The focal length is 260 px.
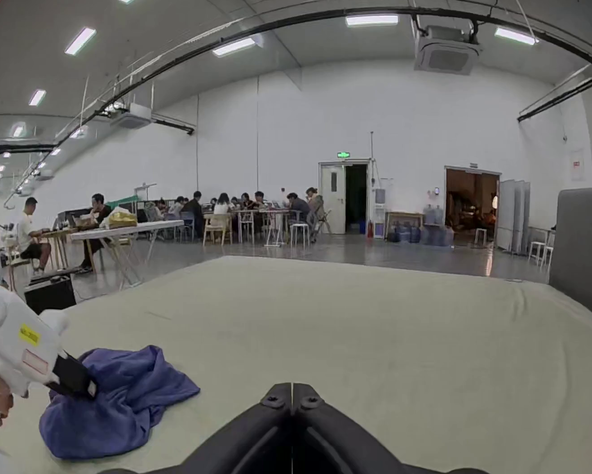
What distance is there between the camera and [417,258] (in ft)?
16.254

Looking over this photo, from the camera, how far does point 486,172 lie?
5.628 meters

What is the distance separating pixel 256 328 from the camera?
2.077 feet

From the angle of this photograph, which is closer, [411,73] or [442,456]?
[442,456]

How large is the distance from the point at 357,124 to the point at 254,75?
3831mm

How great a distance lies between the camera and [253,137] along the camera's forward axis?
787.9cm

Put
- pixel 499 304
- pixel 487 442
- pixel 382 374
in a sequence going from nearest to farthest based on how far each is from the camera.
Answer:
1. pixel 487 442
2. pixel 382 374
3. pixel 499 304

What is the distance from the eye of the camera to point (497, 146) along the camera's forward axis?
533.0 centimetres

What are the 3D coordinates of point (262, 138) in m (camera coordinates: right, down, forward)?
(-1.026, -3.165, 7.796)

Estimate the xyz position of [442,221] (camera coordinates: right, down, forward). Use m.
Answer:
(4.036, -0.526, 6.380)

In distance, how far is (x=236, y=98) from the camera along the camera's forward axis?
25.815 ft

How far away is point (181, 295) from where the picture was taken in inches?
34.09

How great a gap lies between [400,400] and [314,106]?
26.208 ft

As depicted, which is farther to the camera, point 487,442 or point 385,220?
point 385,220

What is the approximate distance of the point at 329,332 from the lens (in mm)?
610

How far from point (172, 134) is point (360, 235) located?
7917mm

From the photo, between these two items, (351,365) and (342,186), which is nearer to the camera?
(351,365)

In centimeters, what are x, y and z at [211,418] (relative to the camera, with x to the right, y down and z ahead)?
(-13.0, 27.1, 30.6)

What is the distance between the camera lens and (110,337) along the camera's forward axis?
0.516 m

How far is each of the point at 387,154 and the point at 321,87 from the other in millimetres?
2825

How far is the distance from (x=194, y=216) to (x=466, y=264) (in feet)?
21.358

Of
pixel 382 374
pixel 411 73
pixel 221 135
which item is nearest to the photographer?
pixel 382 374

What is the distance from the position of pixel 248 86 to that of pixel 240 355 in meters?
9.068
